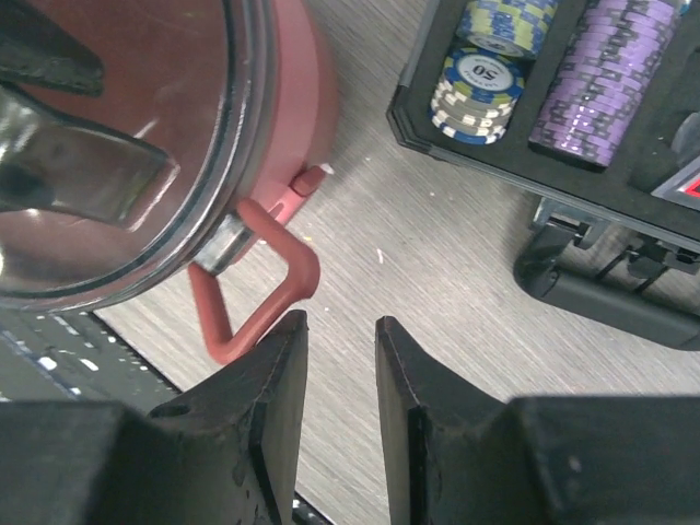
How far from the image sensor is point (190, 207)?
122 mm

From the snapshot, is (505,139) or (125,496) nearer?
(125,496)

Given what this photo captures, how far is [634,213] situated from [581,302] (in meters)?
0.065

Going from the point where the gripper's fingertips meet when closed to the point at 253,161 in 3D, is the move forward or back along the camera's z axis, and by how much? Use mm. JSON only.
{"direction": "back", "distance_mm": 24}

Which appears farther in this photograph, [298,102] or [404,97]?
[404,97]

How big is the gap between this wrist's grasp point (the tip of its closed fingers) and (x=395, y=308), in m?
0.169

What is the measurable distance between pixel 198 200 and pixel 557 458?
4.27 inches

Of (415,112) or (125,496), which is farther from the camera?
(415,112)

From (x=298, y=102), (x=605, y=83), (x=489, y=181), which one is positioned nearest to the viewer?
(x=298, y=102)

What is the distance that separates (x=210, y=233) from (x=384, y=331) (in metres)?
0.054

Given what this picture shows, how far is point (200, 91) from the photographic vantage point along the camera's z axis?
0.117 m

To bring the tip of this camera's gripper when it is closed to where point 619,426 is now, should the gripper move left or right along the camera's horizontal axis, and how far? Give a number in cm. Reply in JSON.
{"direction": "right", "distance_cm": 2.3}

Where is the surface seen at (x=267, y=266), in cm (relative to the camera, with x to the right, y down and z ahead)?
(-5.5, 0.3, 31.6)

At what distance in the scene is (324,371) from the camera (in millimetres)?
330

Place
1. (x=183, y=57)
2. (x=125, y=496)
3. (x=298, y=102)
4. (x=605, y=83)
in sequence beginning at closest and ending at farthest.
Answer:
(x=125, y=496) < (x=183, y=57) < (x=298, y=102) < (x=605, y=83)

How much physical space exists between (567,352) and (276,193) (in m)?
0.231

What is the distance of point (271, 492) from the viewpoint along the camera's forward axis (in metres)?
0.080

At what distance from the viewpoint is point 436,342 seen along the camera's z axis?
317 millimetres

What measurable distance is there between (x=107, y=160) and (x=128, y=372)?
11.16 inches

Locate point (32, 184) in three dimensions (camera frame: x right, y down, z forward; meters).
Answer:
(-0.068, -0.017, 0.100)

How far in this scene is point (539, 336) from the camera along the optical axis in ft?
1.011

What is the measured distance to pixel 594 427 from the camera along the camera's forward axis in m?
0.034

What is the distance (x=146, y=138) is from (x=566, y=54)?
194 mm

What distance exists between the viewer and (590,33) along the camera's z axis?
20.9cm

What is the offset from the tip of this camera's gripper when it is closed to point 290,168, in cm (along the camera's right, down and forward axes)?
(-1.9, -5.6, 3.3)

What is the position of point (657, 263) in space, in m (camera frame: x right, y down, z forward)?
(0.161, 0.000, 0.245)

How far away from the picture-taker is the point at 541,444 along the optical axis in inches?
1.29
